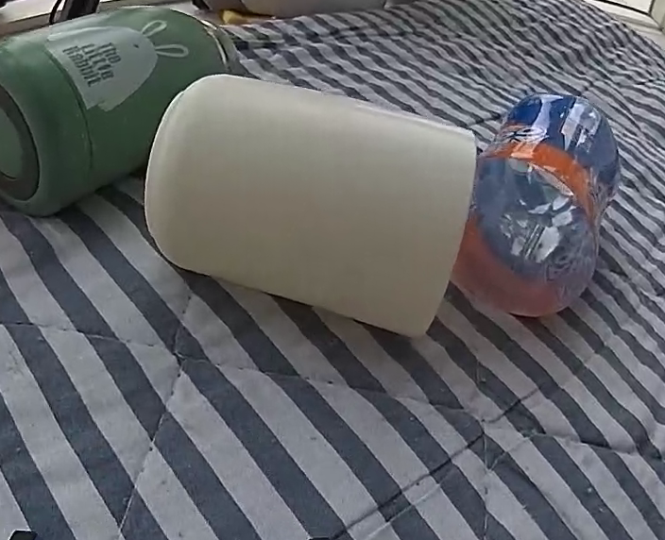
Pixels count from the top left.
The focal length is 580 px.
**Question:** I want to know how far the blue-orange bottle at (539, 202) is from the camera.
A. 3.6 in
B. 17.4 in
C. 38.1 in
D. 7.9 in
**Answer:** D

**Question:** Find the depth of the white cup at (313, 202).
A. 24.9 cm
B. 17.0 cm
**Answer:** B

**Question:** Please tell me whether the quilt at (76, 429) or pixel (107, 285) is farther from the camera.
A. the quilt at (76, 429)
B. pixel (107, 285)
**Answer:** B

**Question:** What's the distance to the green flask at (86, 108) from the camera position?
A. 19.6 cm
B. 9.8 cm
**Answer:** A

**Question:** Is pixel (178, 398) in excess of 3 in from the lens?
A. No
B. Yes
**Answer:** B

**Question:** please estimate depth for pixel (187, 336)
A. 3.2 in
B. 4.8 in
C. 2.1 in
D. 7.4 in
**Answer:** D

